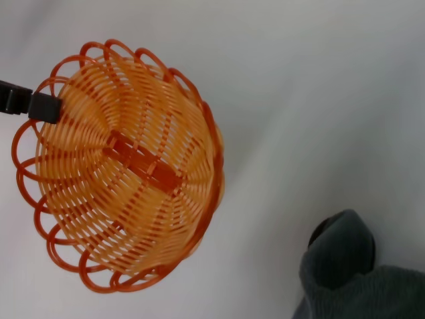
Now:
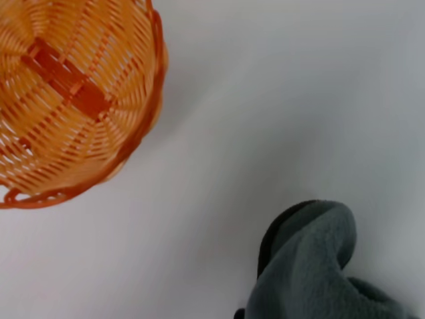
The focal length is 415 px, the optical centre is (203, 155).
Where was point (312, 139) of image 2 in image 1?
[358, 170]
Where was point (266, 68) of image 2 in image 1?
[305, 114]
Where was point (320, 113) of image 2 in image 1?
[361, 145]
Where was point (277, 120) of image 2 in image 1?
[323, 158]
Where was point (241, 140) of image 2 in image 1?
[295, 181]
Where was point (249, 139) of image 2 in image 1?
[302, 180]
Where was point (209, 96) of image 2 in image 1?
[260, 149]
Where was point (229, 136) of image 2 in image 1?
[285, 180]
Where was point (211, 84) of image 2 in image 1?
[259, 138]
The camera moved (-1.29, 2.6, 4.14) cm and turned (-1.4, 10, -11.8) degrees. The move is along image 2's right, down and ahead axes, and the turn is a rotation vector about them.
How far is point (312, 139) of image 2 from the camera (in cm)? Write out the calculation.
In image 1: (358, 170)
Lens distortion: small
Without the rotation = (358, 170) rotated by (1.4, -10, 11.8) degrees = (275, 182)
Disparity in y = 182 - 139 = 43 px
Pixels from centre = 182 - 155 = 27 px
Depth = (focal length * move down - pixels from centre * move ahead) / disparity = (415 * 2.6 - 27 * 4.14) / 43 = (1079 - 111.78) / 43 = 967.22 / 43 = 22.5 cm
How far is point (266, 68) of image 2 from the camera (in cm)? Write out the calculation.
In image 1: (305, 114)
Lens distortion: small
Without the rotation = (305, 114) rotated by (1.4, -10, 11.8) degrees = (238, 119)
Disparity in y = 119 - 68 = 51 px
Pixels from centre = 119 - 155 = -36 px
Depth = (focal length * move down - pixels from centre * move ahead) / disparity = (415 * 2.6 - (-36) * 4.14) / 51 = (1079 - (-149.04)) / 51 = 1228.04 / 51 = 24.1 cm
